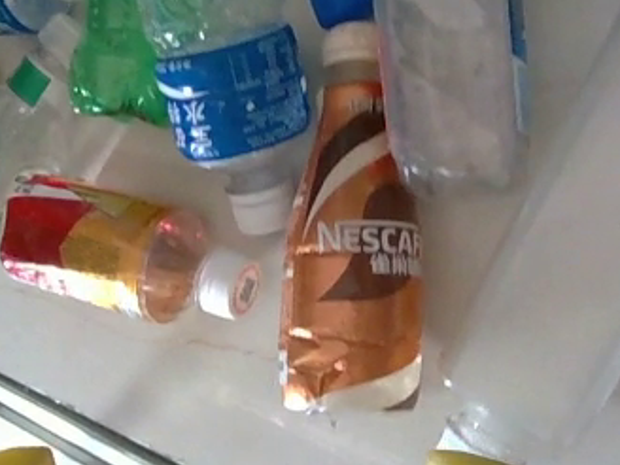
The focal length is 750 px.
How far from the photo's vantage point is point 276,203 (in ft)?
1.113

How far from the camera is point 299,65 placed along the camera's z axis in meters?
0.331

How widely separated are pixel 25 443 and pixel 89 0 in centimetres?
26.4

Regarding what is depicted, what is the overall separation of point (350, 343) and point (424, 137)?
0.273 feet

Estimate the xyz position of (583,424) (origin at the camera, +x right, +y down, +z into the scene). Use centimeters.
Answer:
(9.3, 6.6, 26.7)

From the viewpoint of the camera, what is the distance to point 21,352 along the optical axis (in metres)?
0.434

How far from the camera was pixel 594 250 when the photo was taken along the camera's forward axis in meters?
0.261

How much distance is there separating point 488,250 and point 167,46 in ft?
0.532

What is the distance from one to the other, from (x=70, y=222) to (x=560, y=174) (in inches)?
8.52

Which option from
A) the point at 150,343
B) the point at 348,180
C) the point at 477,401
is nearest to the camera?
the point at 477,401

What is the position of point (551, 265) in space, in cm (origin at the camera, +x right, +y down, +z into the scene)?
(8.2, 1.1, 26.7)

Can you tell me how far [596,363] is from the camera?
262mm

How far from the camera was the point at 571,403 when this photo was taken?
0.264 m

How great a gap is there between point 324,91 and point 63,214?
13.8 centimetres

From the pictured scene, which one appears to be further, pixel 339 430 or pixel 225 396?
pixel 225 396

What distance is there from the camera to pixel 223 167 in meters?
0.322

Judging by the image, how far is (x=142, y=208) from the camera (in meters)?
0.348

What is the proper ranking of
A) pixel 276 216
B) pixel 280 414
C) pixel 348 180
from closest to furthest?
pixel 348 180 → pixel 276 216 → pixel 280 414

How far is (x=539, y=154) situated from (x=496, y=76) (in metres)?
0.052

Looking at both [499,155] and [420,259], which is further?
[420,259]

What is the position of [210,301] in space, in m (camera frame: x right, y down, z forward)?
(-0.046, 0.032, 0.339)

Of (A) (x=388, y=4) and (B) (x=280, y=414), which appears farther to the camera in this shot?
(B) (x=280, y=414)

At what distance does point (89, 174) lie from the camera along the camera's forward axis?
1.362ft
